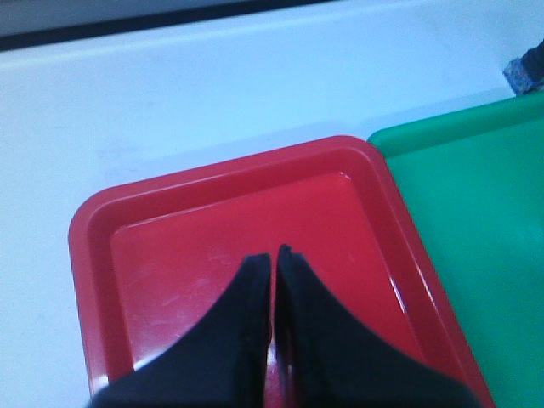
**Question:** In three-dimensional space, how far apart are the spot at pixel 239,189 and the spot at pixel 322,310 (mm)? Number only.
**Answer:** 275

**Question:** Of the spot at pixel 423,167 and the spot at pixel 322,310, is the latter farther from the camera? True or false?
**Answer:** false

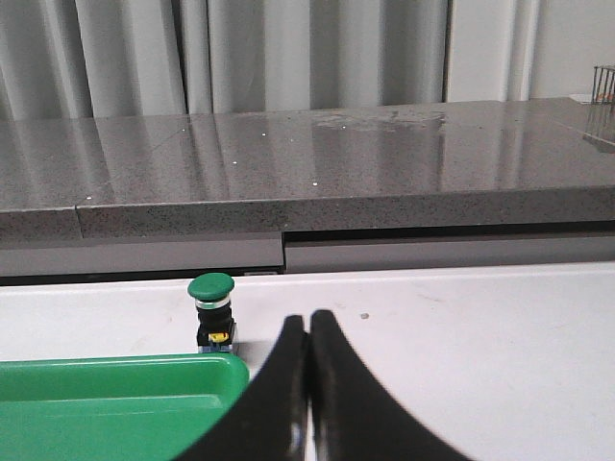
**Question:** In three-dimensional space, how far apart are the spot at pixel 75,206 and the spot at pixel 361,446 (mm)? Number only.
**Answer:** 539

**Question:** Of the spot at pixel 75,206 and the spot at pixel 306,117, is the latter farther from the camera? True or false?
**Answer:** true

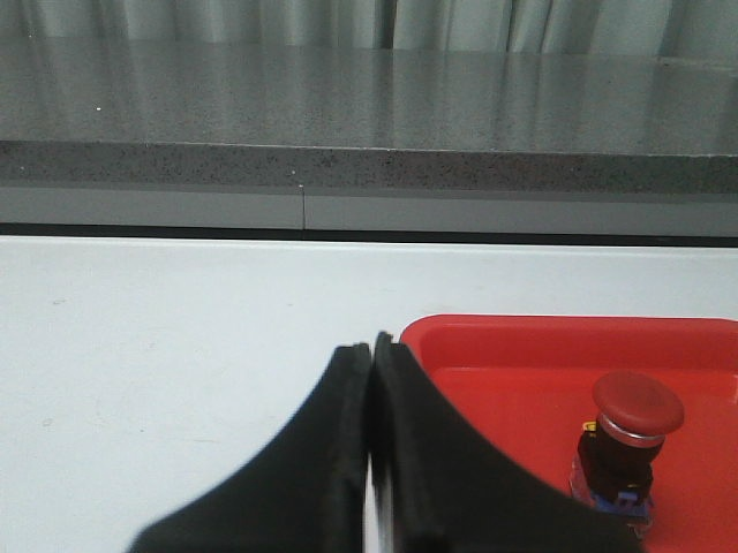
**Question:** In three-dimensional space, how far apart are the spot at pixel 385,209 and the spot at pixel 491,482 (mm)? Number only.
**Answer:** 491

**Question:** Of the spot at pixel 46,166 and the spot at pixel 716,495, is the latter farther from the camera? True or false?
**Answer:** false

